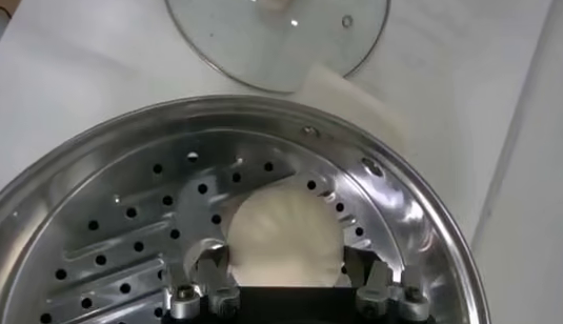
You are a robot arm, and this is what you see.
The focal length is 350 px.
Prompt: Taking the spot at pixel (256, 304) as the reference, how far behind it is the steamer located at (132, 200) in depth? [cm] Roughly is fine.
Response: 7

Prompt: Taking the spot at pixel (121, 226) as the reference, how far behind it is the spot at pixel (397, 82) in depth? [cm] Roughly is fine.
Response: 23

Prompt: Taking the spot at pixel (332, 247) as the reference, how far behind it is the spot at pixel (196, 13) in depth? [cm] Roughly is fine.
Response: 16

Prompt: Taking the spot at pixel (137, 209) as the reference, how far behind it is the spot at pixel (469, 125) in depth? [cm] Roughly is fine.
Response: 25

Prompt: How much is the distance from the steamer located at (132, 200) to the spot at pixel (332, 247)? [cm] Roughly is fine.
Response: 14

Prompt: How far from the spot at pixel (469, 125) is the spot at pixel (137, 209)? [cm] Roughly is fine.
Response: 43

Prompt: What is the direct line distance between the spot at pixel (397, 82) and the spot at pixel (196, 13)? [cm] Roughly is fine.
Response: 26

